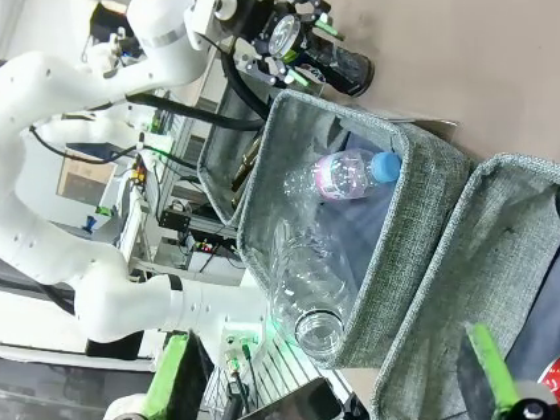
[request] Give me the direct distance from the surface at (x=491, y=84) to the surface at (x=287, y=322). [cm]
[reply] Just about 31 centimetres.
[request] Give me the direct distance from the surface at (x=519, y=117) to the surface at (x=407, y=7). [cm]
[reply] Just about 27 centimetres.
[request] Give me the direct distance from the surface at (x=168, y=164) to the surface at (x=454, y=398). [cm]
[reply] Just about 210 centimetres.
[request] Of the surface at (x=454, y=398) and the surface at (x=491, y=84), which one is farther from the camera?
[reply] It would be the surface at (x=491, y=84).
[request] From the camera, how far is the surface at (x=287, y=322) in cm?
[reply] About 48 centimetres.
